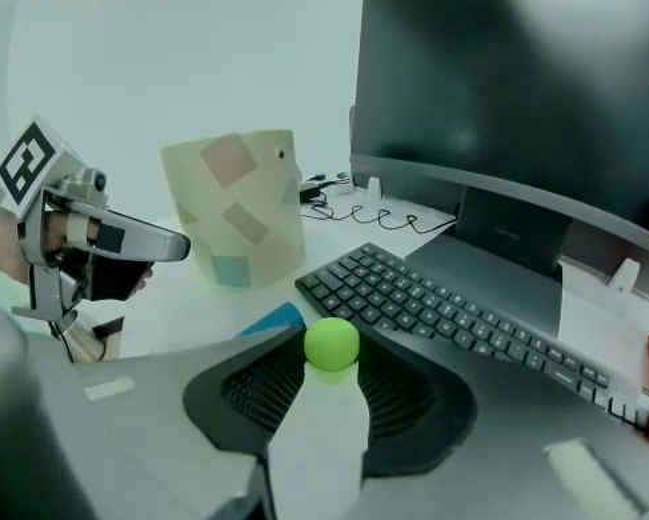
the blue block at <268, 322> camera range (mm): 183
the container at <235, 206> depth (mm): 197
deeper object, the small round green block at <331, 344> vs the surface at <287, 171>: surface at <287, 171>
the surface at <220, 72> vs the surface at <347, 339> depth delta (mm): 297
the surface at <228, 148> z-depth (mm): 165
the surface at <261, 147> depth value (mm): 182
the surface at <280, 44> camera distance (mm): 426
